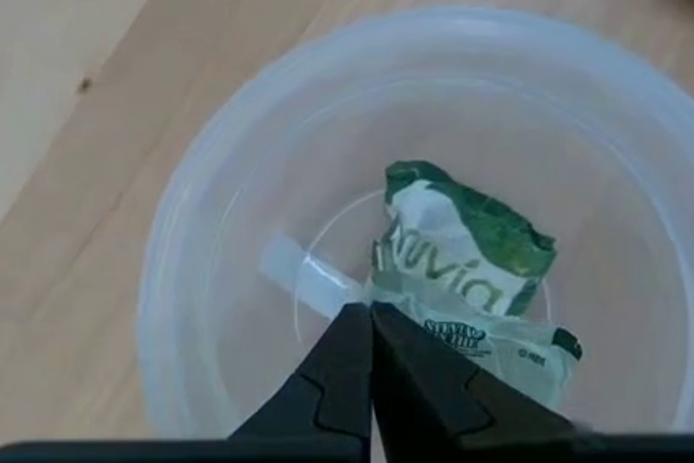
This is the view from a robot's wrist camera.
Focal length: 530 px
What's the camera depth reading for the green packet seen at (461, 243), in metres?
0.128
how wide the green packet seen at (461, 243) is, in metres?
0.026
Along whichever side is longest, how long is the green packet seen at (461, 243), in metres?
0.040
